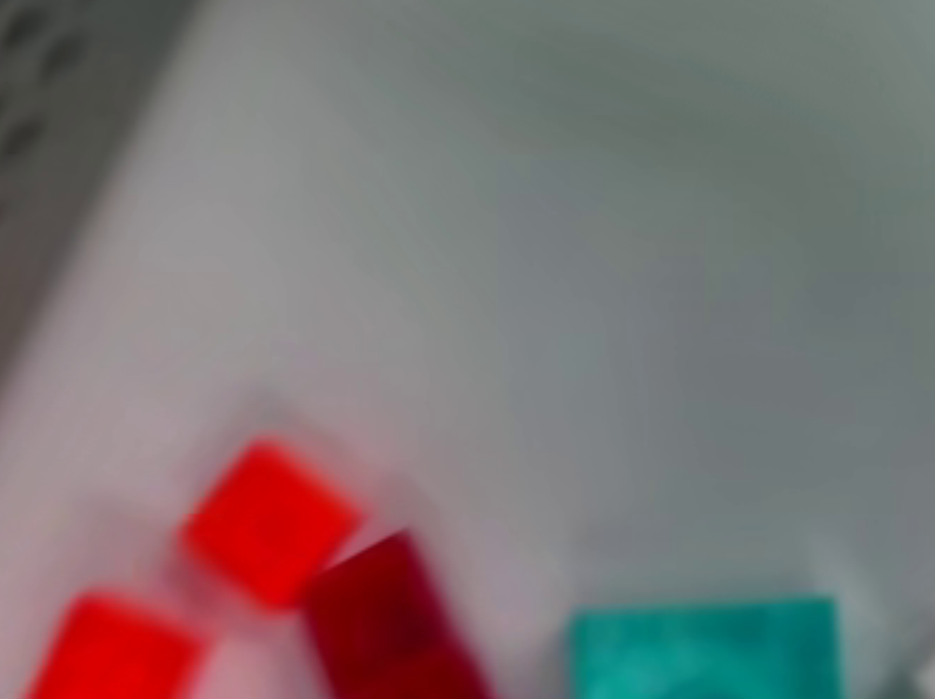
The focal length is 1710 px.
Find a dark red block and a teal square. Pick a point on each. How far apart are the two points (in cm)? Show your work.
Dark red block: at (374, 613), depth ~ 20.1 cm
Teal square: at (692, 691), depth ~ 19.9 cm
Difference in the image plane ~ 3.8 cm
Depth difference = 20.1 - 19.9 = 0.2 cm
Distance = sqrt(difference in the image plane**2 + depth difference**2) = sqrt(3.8**2 + 0.2**2) = 3.8 cm
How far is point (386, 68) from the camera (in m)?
0.224
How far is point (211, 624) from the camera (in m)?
0.210
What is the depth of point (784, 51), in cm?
22.3
